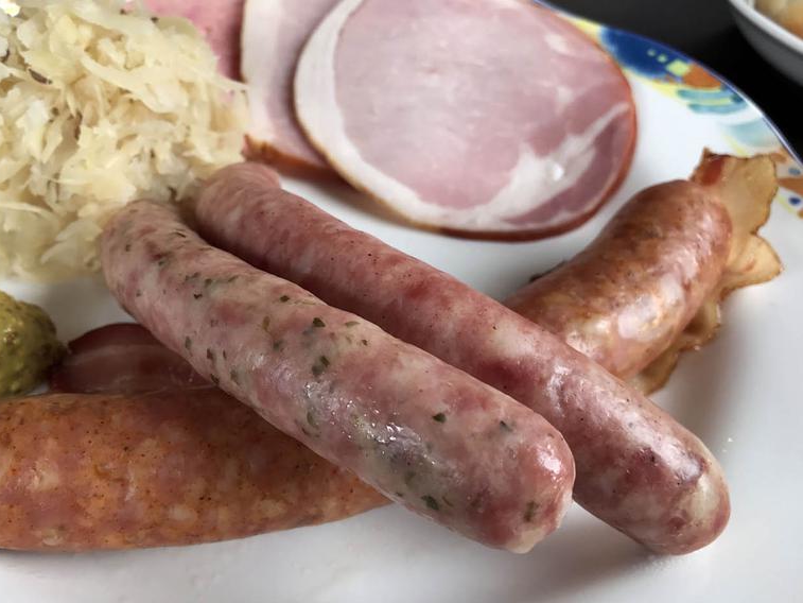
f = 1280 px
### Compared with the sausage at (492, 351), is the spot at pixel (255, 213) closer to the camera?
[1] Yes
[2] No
2

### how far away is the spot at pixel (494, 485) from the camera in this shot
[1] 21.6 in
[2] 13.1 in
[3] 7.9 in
3

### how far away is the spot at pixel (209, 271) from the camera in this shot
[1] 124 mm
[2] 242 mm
2

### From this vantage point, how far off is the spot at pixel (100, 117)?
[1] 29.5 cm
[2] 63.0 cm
1

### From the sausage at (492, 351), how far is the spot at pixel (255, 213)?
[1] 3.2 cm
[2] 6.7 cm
2

